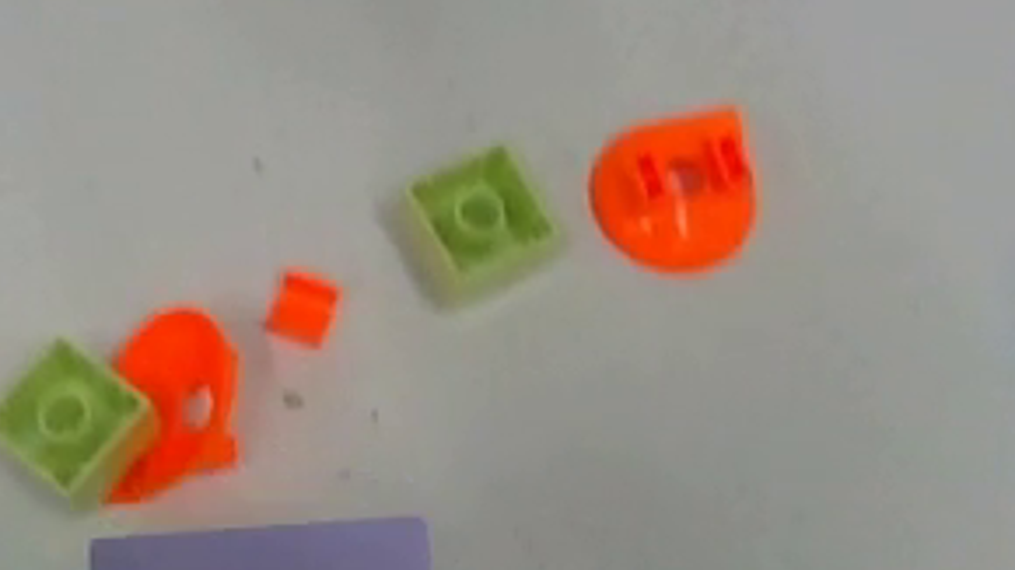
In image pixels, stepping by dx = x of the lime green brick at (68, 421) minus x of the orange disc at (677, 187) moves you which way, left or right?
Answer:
left
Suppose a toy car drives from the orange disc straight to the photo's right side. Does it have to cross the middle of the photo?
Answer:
no
